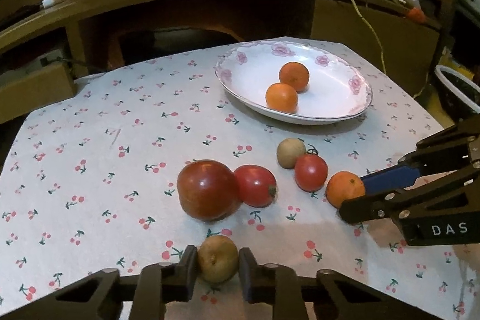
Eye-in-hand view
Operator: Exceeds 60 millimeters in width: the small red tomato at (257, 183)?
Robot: no
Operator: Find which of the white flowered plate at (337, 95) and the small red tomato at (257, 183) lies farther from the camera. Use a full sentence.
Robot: Of the white flowered plate at (337, 95) and the small red tomato at (257, 183), the more remote from the camera is the white flowered plate.
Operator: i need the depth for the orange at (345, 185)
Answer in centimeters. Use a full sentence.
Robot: The orange at (345, 185) lies at roughly 17.2 centimeters from the camera.
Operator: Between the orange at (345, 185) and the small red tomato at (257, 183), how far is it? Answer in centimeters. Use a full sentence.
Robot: Measured in 3D, the distance from the small red tomato at (257, 183) to the orange at (345, 185) is 6.6 centimeters.
